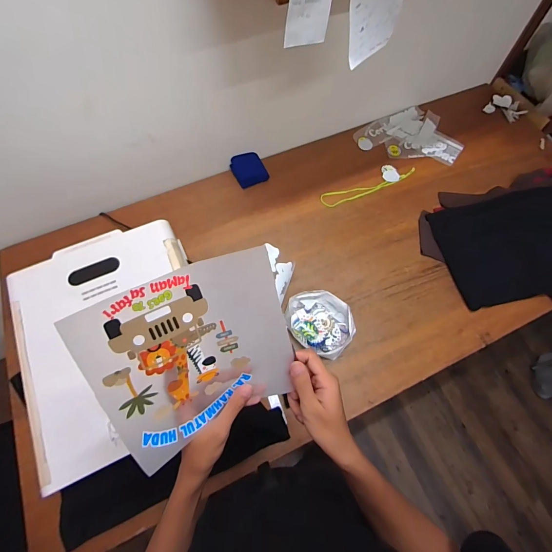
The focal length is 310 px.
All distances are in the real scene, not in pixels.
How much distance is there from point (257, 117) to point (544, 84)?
44.16 inches

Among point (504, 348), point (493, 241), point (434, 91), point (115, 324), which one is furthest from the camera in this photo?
point (504, 348)

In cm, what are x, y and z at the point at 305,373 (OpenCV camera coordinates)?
(3.5, 11.6, 36.7)

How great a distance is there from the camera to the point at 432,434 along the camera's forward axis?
4.924 feet

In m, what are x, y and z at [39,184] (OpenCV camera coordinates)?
(-0.715, -0.276, 0.930)

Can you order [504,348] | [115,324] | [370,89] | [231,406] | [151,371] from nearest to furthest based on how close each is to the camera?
[115,324] → [151,371] → [231,406] → [370,89] → [504,348]

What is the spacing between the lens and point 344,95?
1.13m

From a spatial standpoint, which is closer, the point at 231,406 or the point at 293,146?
the point at 231,406

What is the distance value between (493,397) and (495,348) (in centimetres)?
25.4

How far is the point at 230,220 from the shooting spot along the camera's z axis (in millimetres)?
1063

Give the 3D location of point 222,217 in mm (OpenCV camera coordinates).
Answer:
(-185, -202, 1066)

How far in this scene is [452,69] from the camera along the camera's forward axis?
1238mm

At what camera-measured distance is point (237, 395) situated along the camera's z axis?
382 millimetres

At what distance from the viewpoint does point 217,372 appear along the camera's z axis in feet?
1.22

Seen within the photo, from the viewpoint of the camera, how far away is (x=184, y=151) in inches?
40.92

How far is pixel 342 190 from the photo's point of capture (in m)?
1.09

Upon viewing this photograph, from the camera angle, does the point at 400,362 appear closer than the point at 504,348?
Yes

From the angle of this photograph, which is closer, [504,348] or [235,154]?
[235,154]

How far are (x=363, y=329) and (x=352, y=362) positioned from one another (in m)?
0.10

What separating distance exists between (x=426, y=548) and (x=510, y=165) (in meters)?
1.26

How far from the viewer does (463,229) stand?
3.481 ft

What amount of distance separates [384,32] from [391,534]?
0.82 metres

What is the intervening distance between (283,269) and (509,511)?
61.98 inches
